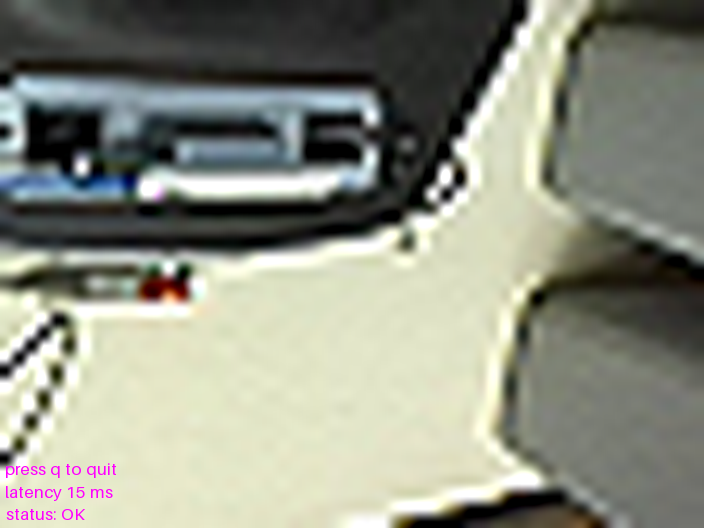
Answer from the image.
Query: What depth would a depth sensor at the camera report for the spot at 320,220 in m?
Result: 0.61 m
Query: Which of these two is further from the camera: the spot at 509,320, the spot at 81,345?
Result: The spot at 509,320
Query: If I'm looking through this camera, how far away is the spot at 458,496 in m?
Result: 1.40 m
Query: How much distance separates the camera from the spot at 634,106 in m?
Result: 1.21 m
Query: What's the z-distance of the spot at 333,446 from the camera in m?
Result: 1.23 m
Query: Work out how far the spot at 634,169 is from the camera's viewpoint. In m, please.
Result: 1.22 m
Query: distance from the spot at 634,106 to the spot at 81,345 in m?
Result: 0.61 m
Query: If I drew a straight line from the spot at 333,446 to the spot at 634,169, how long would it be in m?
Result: 0.42 m
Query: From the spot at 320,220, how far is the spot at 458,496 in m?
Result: 0.84 m
